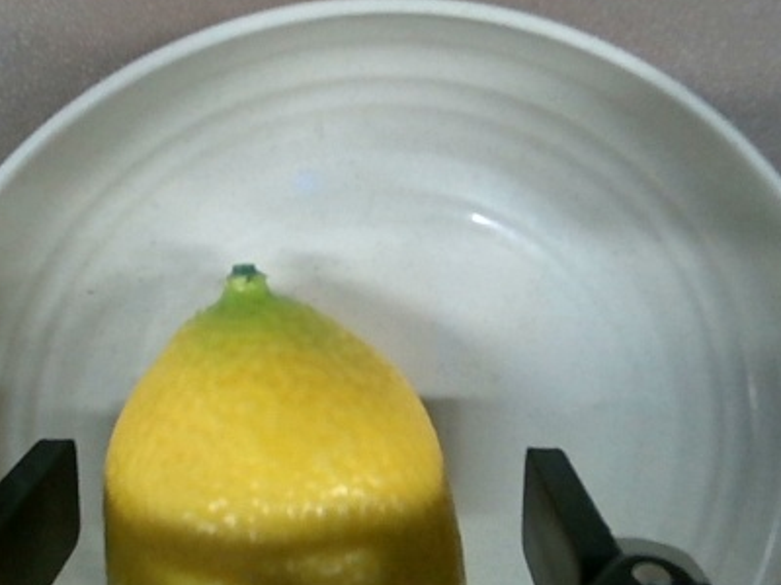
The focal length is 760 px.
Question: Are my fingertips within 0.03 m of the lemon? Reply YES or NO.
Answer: NO

